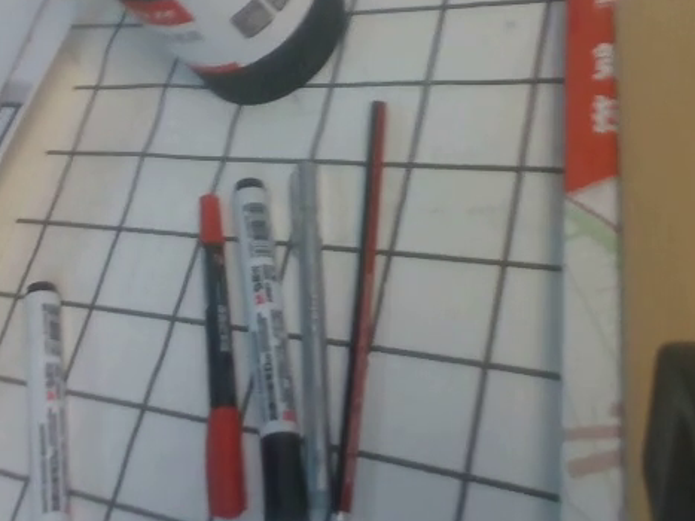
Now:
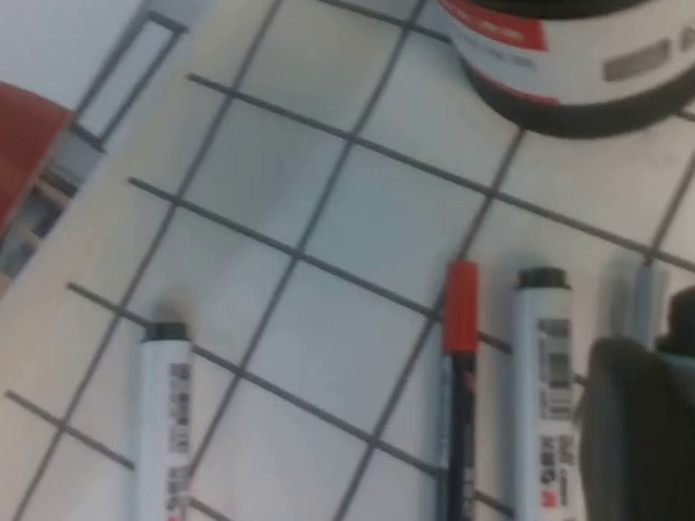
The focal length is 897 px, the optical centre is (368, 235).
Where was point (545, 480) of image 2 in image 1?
[256, 289]
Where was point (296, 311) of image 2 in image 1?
[121, 260]
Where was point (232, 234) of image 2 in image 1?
[80, 230]
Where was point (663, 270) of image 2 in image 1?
[315, 166]
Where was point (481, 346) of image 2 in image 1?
[226, 243]
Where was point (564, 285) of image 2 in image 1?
[260, 186]
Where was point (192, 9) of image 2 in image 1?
[24, 93]
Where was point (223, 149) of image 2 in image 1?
[71, 184]
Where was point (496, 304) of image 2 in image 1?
[231, 216]
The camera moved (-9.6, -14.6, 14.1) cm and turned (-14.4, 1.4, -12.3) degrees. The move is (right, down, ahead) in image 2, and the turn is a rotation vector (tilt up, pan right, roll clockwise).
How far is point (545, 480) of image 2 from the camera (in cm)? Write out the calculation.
In image 1: (256, 289)
Lens distortion: small
Without the rotation = (256, 289) rotated by (14.4, -1.4, 12.3) degrees = (247, 34)
Shift in y = 34 − 480 = -446 px
Pixels from centre = 34 − 235 = -201 px
Depth = (focal length × move down − pixels from centre × move ahead) ÷ shift = (897 × (-14.6) − (-201) × 14.1) ÷ (-446) = (-13096.2 − (-2834.1)) ÷ (-446) = -10262.1 ÷ (-446) = 23.0 cm
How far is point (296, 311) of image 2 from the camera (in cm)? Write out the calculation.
In image 1: (121, 260)
Lens distortion: small
Without the rotation = (121, 260) rotated by (14.4, -1.4, 12.3) degrees = (114, -26)
Shift in y = -26 − 311 = -337 px
Pixels from centre = -26 − 235 = -261 px
Depth = (focal length × move down − pixels from centre × move ahead) ÷ shift = (897 × (-14.6) − (-261) × 14.1) ÷ (-337) = (-13096.2 − (-3680.1)) ÷ (-337) = -9416.1 ÷ (-337) = 27.9 cm
